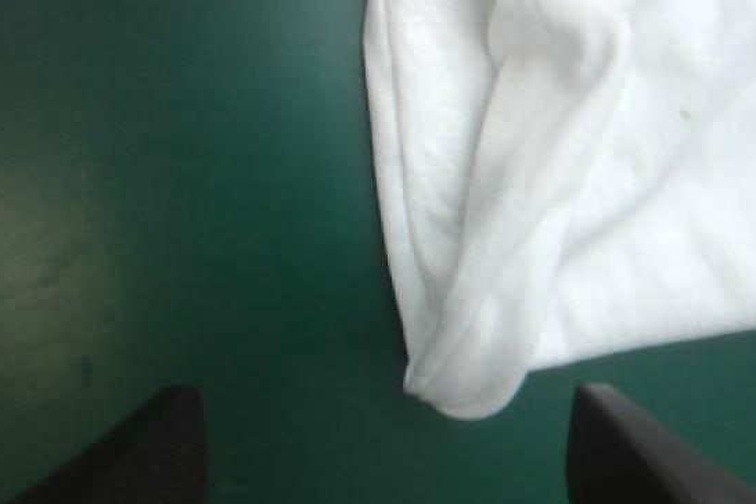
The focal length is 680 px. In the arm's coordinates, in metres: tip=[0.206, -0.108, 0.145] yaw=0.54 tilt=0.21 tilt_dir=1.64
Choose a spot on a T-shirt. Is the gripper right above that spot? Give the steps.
T-shirt: at (461, 388)
Spot straight below the gripper: (367, 329)
Gap right in the image: about 0.022 m
Gap up in the image: about -0.011 m
Image right, in the arm's axes = (cos(yaw), sin(yaw)) = (cos(0.54), sin(0.54)) = (0.858, 0.514)
Image up, in the arm's axes = (-sin(yaw), cos(yaw)) = (-0.514, 0.858)
Move = gap right * image right + gap up * image up = 0.022 * (0.858, 0.514) + (-0.011) * (-0.514, 0.858) = (0.025, 0.002) m
Target = tip + move = (0.206, -0.108) + (0.025, 0.002) = (0.231, -0.106) m
Length of the move = sqrt(0.025^2 + 0.002^2) = 0.025 m
Lined up (within 0.02 m)? 0.025 >= 0.02, so no
